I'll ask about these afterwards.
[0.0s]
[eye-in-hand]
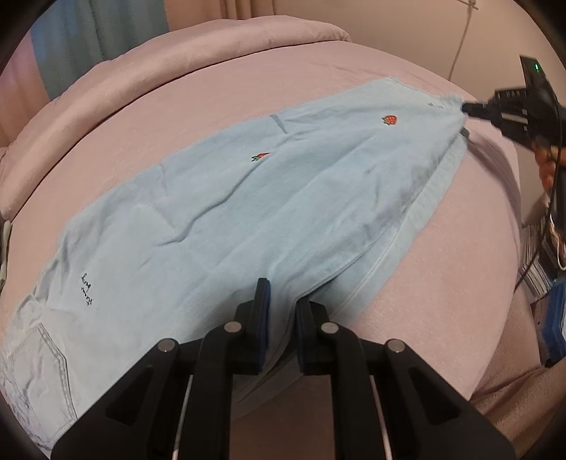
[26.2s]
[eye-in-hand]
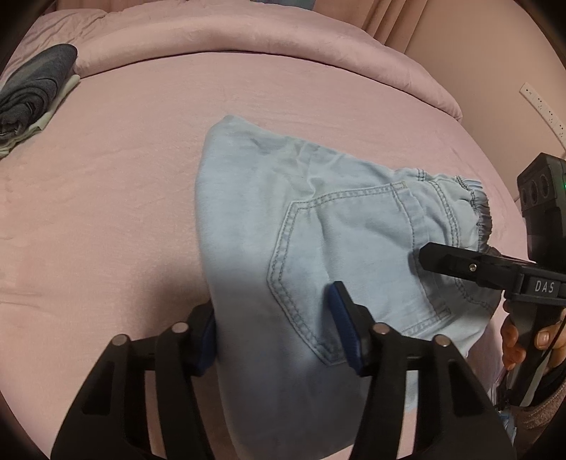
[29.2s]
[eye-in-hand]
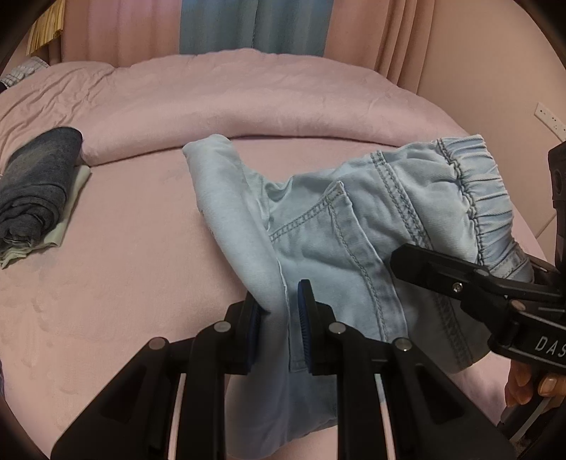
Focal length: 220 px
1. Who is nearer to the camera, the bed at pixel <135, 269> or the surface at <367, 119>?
the bed at pixel <135, 269>
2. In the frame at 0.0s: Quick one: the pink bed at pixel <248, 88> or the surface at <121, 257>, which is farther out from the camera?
the pink bed at pixel <248, 88>
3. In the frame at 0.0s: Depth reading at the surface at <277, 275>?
0.117 m
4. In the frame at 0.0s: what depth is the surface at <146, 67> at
0.300 m
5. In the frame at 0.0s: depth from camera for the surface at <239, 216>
0.140 m
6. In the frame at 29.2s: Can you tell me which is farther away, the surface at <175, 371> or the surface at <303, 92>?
the surface at <303, 92>
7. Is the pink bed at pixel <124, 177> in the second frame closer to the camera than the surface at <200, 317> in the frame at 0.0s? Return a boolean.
false
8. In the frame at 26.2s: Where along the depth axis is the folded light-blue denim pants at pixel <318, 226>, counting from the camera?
0.126 m
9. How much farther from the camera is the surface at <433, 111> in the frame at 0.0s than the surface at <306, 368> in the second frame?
0.127 m
